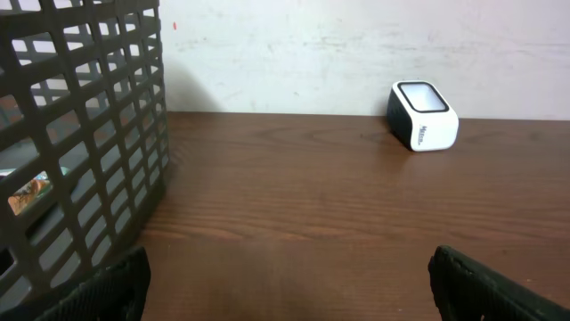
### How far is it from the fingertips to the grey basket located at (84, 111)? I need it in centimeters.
18.8 centimeters.

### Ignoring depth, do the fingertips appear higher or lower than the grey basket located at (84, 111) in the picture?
Lower.

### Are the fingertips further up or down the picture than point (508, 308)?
Up.

